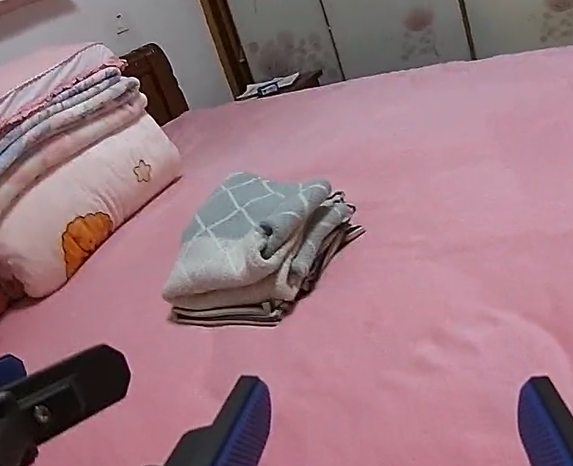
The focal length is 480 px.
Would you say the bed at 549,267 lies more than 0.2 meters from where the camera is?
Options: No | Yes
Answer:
Yes
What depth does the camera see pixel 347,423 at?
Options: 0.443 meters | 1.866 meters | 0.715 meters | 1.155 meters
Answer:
0.443 meters
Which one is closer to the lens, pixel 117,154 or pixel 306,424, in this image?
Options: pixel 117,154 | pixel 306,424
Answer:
pixel 306,424
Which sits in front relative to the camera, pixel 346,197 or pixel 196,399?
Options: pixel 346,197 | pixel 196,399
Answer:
pixel 196,399
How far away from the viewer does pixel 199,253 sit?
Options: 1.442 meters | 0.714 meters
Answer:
0.714 meters
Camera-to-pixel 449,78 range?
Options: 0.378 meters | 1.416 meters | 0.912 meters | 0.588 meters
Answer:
1.416 meters
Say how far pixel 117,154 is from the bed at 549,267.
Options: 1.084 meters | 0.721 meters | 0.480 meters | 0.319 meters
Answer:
1.084 meters
